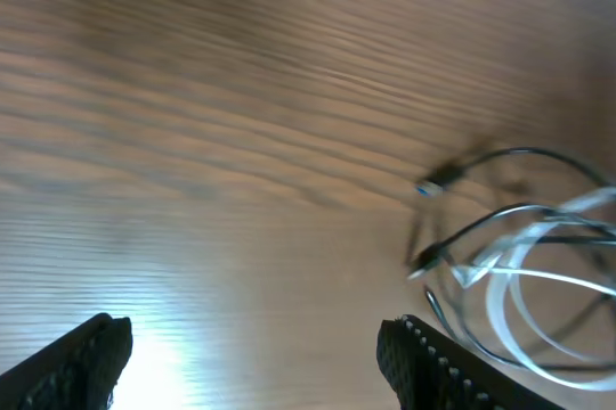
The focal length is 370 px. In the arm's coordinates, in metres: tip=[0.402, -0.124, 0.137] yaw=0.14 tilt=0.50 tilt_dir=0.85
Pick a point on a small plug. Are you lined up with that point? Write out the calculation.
Small plug: at (435, 182)
Where the gripper would land: (164, 229)
Gap right in the picture ≈ 0.216 m
Gap up in the picture ≈ 0.025 m
Picture right, in the arm's axes = (cos(yaw), sin(yaw)) = (cos(0.14), sin(0.14)) = (0.990, 0.140)
Picture up, in the arm's axes = (-sin(yaw), cos(yaw)) = (-0.140, 0.990)
Move = gap right × picture right + gap up × picture up = 0.216 × (0.990, 0.140) + 0.025 × (-0.140, 0.990) = (0.210, 0.055) m
New position = tip + move = (0.402, -0.124) + (0.210, 0.055) = (0.612, -0.069) m
Length of the move = √(0.210² + 0.055²) = 0.217 m
Lined up (within 0.02 m)? 0.217 ≥ 0.02, so no
